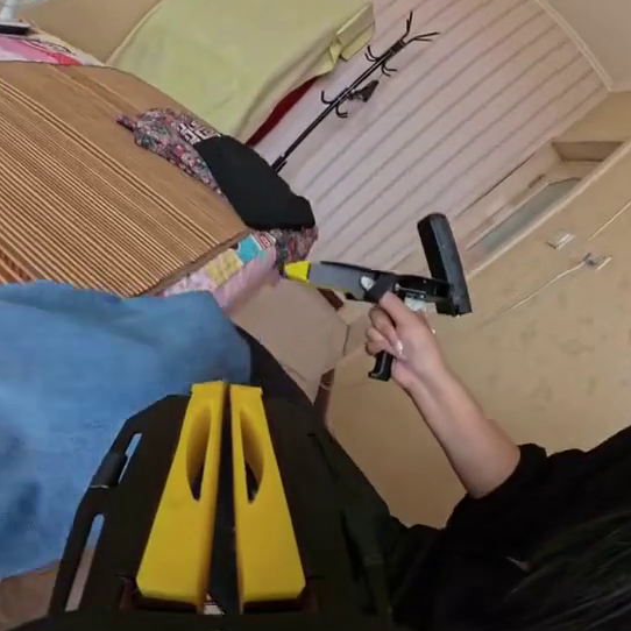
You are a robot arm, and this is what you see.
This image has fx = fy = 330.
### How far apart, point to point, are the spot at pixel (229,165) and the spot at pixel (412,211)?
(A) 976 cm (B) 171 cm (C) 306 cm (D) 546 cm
(B)

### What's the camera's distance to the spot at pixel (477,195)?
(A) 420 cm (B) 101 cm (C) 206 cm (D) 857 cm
(C)

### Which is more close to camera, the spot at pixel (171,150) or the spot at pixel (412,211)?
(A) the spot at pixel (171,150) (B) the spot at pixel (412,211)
(A)

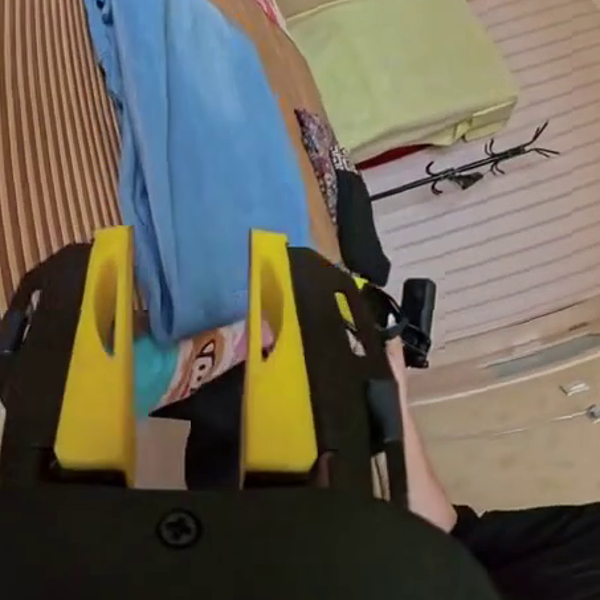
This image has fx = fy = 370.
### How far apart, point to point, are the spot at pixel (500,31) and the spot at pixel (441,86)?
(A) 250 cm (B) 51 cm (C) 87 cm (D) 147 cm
(C)

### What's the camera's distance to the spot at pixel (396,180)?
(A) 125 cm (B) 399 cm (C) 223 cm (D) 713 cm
(C)

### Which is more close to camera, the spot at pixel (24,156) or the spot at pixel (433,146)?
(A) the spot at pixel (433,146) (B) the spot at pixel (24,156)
(B)

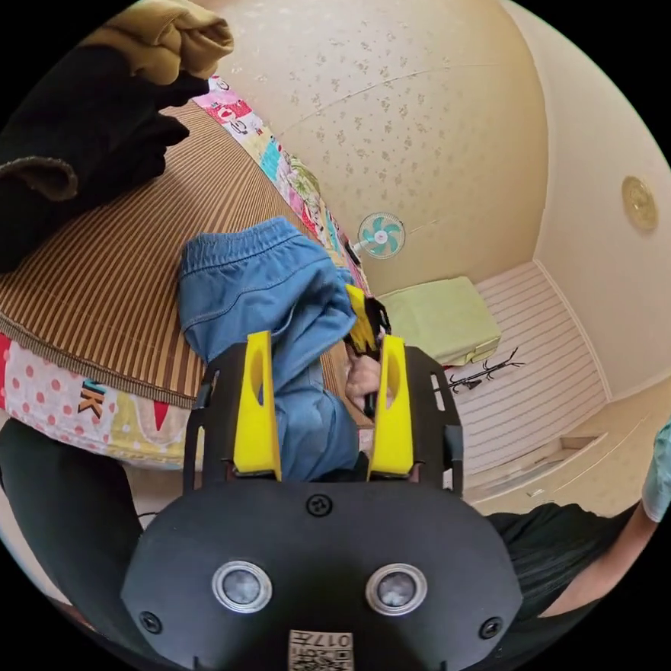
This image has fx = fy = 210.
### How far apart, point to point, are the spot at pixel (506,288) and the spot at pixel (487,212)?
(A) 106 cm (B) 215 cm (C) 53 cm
(A)

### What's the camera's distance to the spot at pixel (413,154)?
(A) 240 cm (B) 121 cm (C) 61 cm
(B)

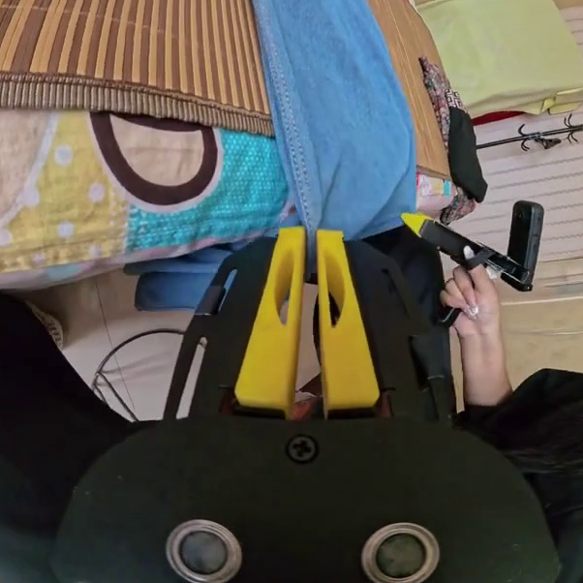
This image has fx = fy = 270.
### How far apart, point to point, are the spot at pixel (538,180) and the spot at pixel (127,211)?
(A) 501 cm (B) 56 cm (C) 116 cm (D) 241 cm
(D)

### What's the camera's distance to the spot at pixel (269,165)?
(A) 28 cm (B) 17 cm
(B)

